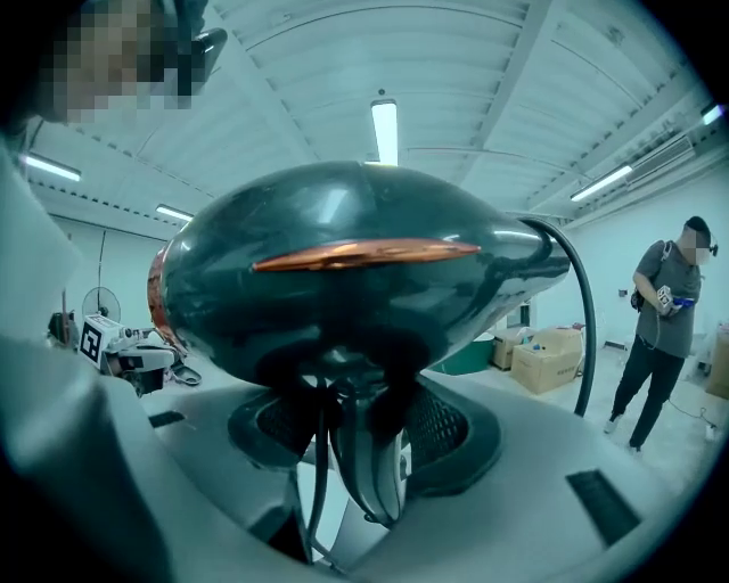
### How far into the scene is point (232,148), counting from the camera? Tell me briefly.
Depth: 1.31 metres.

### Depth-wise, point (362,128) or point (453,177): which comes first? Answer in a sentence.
The nearer one is point (362,128).

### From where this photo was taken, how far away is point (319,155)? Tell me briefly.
Maybe 1.70 metres.

